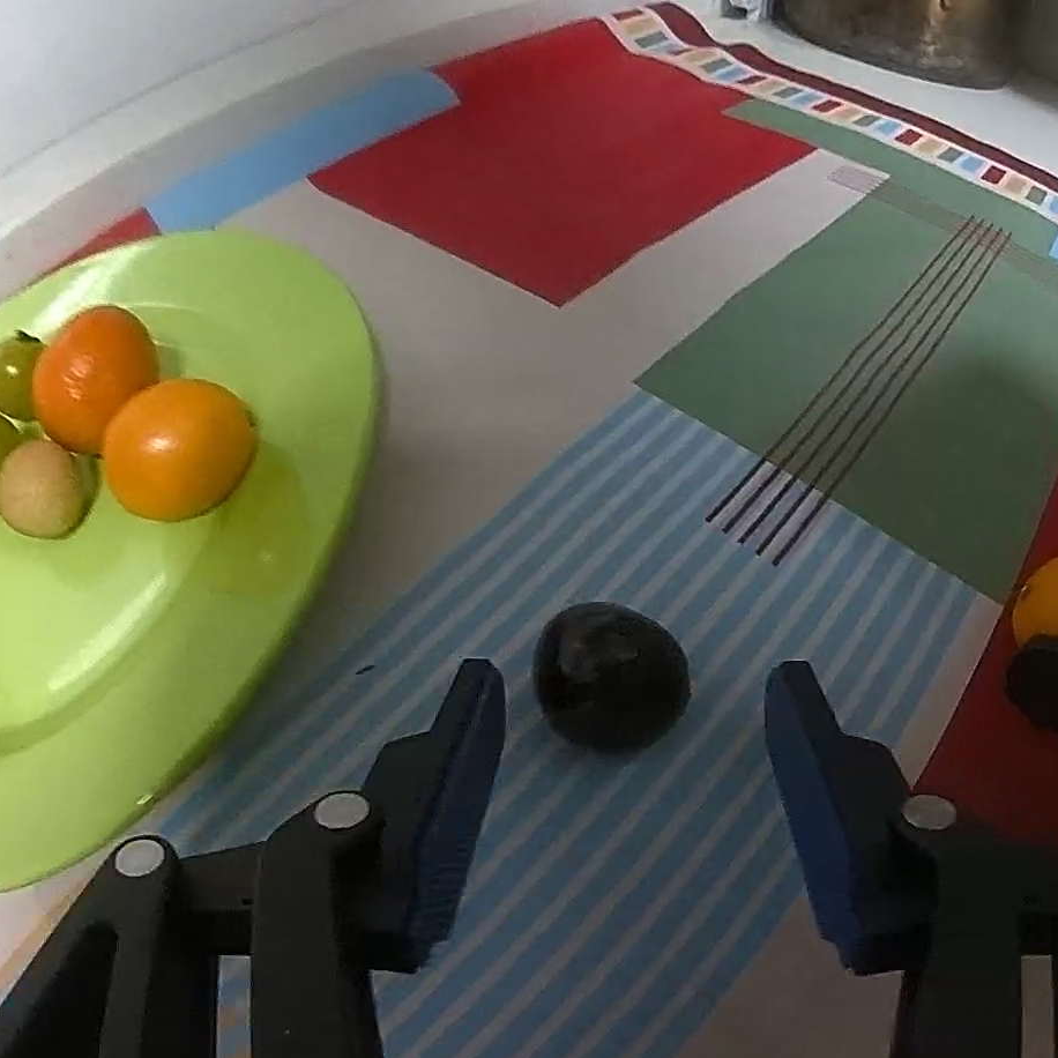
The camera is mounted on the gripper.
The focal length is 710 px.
> Let's figure out how wide the dark fruit at (613, 685) is.
2.6 cm
> distance from the orange at (177, 446) to the lime green plate at (125, 639)?
4.5 cm
> How far is the orange at (177, 446) from where the picture was taken?
12.9 cm
